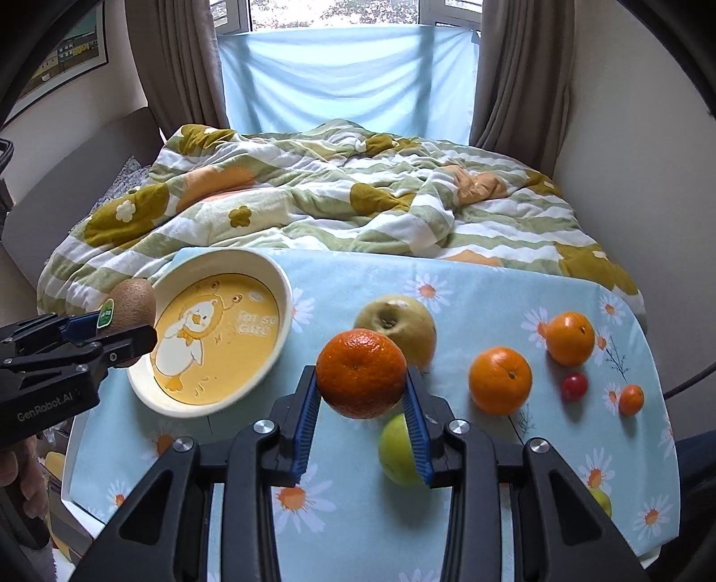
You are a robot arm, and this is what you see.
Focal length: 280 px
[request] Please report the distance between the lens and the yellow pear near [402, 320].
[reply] 0.202m
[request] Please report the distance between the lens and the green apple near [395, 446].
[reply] 0.161m
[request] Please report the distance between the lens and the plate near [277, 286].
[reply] 0.271m
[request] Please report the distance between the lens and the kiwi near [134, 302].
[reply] 0.129m
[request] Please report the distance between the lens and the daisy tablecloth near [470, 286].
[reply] 0.299m
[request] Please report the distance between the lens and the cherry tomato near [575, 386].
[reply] 0.196m
